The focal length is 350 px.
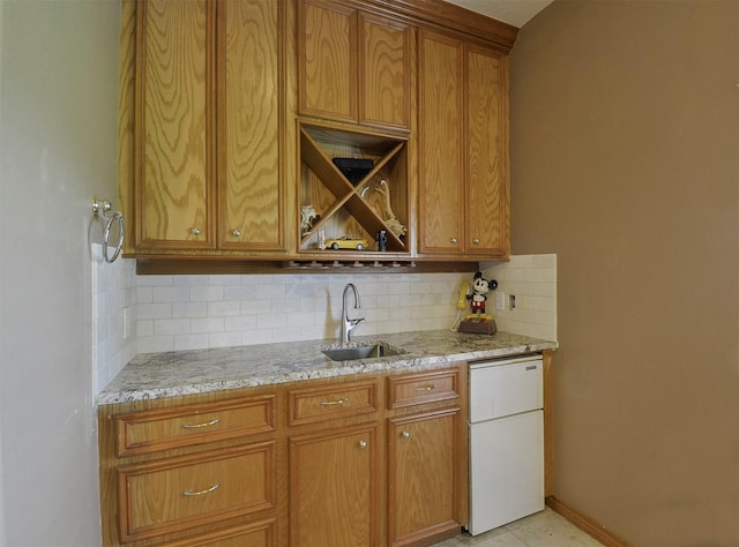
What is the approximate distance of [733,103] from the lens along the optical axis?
1.29 metres

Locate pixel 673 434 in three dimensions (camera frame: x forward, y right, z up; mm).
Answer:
(1473, 1281, -678)

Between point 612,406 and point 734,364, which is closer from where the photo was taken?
point 734,364

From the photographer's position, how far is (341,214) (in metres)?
2.16

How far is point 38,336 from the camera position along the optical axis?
0.80m

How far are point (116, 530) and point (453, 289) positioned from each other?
6.92ft

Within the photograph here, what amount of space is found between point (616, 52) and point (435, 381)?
182 cm

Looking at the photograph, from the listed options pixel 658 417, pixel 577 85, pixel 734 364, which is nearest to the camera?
pixel 734 364

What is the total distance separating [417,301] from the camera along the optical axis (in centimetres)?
239

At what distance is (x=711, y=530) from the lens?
1.34 metres

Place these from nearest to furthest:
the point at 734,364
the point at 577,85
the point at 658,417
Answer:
1. the point at 734,364
2. the point at 658,417
3. the point at 577,85

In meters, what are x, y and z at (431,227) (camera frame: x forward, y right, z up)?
(2.03, 0.36, 0.26)

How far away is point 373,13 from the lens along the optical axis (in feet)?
6.17

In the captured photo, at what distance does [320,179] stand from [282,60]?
0.63 metres

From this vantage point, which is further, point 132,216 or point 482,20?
point 482,20

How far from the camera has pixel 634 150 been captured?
161 cm

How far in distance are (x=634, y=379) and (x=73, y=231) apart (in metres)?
2.27

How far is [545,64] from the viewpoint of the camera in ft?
6.68

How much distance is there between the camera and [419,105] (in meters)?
1.99

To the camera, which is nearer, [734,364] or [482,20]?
[734,364]

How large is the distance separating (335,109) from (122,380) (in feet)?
5.06

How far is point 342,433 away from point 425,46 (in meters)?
2.11

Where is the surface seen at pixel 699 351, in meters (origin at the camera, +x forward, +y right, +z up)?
(1.39, 1.31, -0.31)
